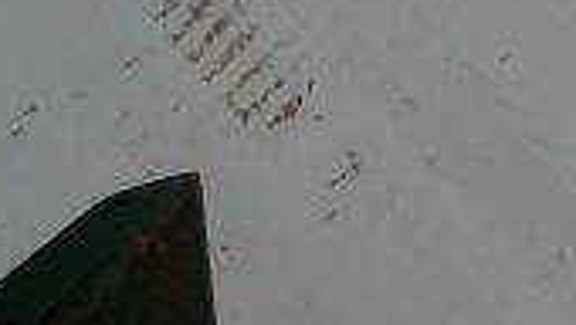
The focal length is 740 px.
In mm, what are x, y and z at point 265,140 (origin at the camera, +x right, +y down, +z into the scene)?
(-7, -8, 287)

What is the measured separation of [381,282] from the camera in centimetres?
26.5

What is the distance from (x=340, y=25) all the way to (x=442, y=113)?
0.05 metres

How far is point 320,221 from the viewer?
276 millimetres

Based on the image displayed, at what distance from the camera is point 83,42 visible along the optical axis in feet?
1.00

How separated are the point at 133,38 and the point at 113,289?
23.6 cm

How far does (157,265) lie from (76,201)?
0.22 m

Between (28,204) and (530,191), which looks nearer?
(530,191)

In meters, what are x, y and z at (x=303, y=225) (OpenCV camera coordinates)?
(0.007, 0.023, 0.277)

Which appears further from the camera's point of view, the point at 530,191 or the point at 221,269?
the point at 221,269

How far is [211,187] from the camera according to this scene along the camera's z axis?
290 millimetres

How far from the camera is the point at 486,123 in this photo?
266mm

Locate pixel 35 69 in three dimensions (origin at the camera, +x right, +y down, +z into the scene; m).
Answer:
(-0.093, -0.035, 0.307)

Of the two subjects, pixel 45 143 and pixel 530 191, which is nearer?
pixel 530 191

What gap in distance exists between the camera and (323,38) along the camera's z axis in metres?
0.29

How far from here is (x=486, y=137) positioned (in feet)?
0.87

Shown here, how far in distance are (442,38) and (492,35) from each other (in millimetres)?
19

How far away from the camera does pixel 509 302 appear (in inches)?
9.88

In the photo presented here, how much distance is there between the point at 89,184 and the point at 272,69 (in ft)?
0.26

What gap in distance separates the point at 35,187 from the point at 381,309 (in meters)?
0.14

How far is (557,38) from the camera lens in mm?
265
